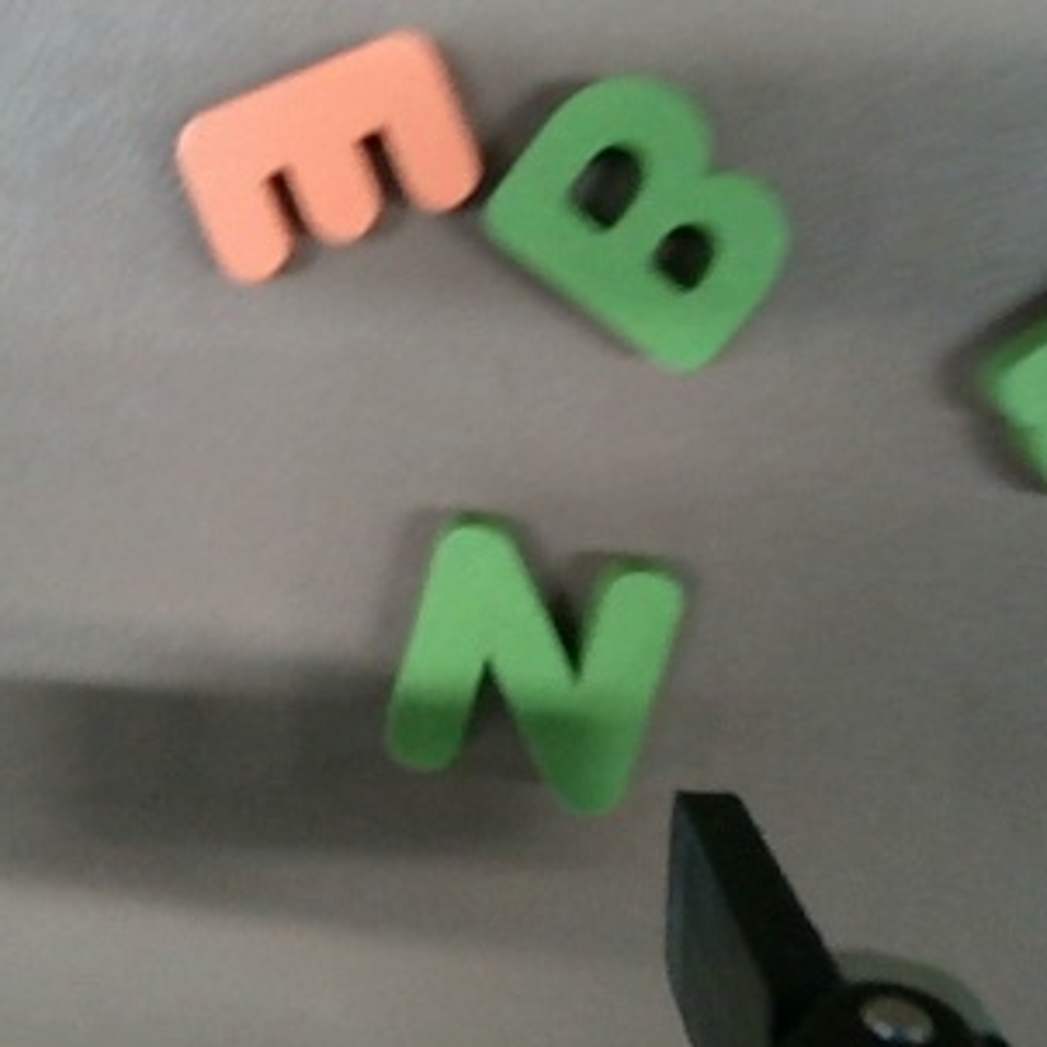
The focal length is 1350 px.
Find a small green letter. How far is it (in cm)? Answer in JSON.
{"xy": [483, 618], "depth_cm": 16.0}
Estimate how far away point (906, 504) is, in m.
0.161
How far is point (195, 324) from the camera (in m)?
0.165
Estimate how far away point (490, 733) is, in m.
0.170
